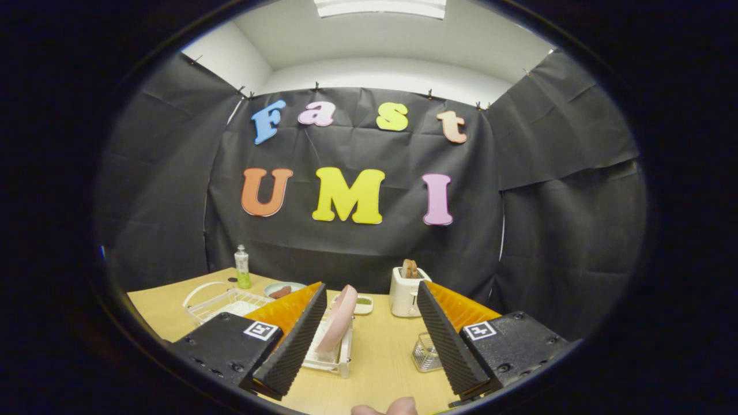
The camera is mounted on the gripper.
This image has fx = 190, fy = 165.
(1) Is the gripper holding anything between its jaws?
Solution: No, its jaws are open and don't appear to be holding anything.
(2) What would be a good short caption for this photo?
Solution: Gripper over a table with colourful letters behind
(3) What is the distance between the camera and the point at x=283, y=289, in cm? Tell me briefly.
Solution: Estimated at 65 centimeters.
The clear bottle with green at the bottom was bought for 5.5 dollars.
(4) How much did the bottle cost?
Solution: 5.5 dollars
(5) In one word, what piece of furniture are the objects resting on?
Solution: Table
